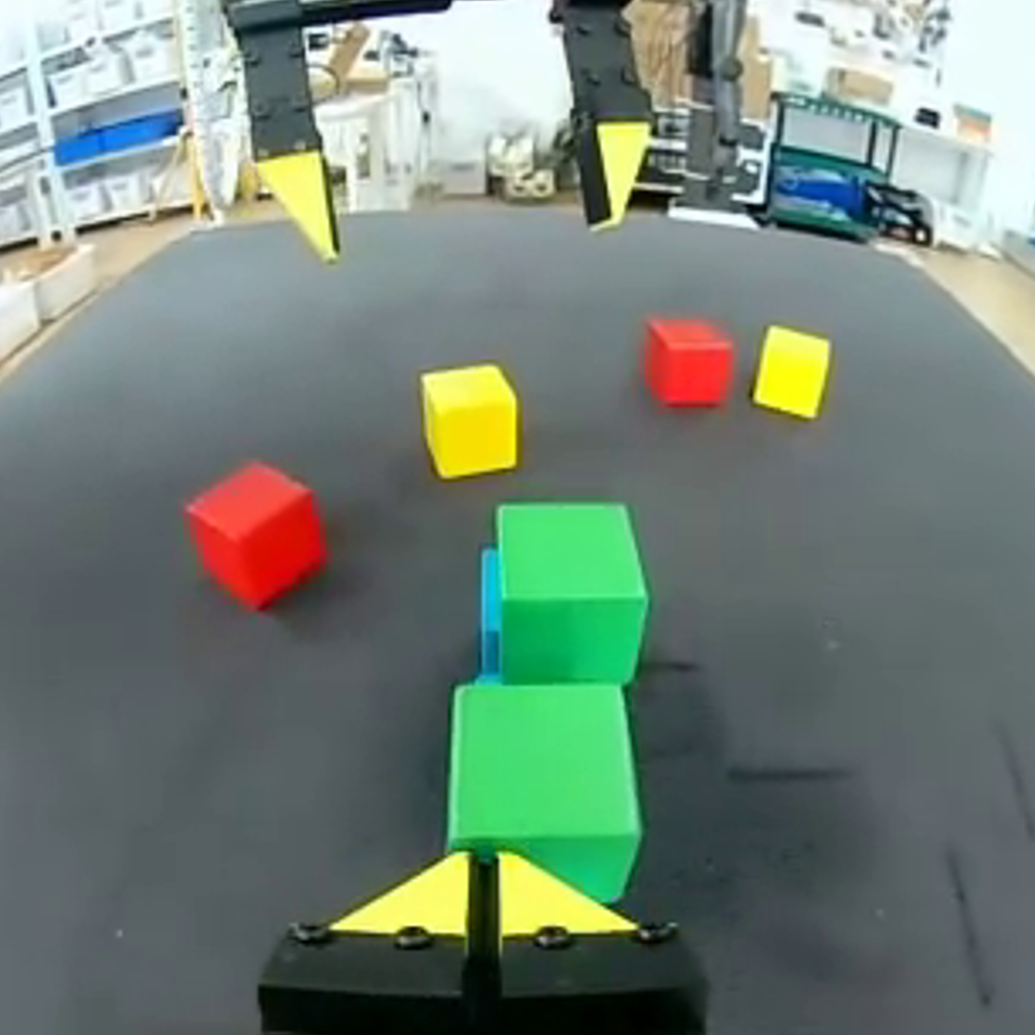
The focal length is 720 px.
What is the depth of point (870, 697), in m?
0.194
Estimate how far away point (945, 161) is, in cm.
321.0
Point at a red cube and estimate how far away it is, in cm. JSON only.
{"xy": [259, 531], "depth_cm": 20.7}
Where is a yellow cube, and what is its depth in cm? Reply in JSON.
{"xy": [469, 405], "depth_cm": 25.5}
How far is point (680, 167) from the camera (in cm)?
285.2
